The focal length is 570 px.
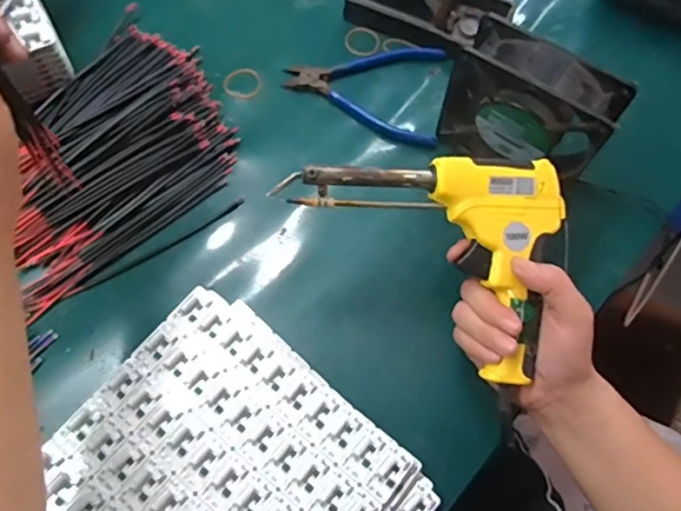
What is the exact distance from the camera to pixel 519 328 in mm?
363

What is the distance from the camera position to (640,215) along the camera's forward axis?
481mm

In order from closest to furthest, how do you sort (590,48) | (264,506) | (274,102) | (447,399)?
1. (264,506)
2. (447,399)
3. (274,102)
4. (590,48)

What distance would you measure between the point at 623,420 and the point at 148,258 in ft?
1.20

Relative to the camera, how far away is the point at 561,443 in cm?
39.6

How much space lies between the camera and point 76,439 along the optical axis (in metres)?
0.38

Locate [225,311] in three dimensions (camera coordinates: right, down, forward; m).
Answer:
(-0.084, 0.041, 0.414)

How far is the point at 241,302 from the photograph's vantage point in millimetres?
433

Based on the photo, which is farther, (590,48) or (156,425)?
(590,48)

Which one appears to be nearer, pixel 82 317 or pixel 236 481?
pixel 236 481

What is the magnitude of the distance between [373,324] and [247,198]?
0.486 ft

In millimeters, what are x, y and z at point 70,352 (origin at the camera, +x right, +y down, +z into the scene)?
(-200, 72, 421)

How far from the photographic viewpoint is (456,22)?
55.3 centimetres

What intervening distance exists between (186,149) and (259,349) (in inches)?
7.55

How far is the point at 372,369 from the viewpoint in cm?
42.6

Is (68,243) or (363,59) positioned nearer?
(68,243)

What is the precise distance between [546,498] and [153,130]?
0.49 metres

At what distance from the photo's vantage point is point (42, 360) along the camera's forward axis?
0.42m

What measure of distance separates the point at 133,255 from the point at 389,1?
0.33m

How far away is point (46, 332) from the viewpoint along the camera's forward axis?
0.43m

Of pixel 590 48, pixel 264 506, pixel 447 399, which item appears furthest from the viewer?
pixel 590 48

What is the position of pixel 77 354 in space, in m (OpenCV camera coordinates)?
(-0.195, 0.073, 0.421)

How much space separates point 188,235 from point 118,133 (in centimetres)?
10.2
